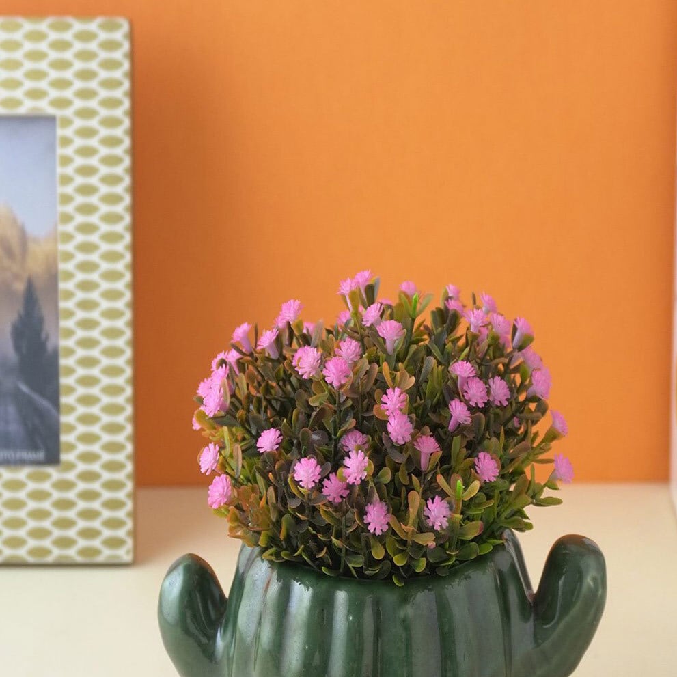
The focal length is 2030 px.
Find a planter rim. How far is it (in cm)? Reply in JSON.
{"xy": [387, 583], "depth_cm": 66.8}
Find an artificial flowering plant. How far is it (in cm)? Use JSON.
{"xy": [380, 434], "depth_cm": 66.7}
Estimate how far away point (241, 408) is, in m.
0.686
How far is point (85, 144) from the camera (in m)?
0.959
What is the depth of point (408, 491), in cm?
66.5
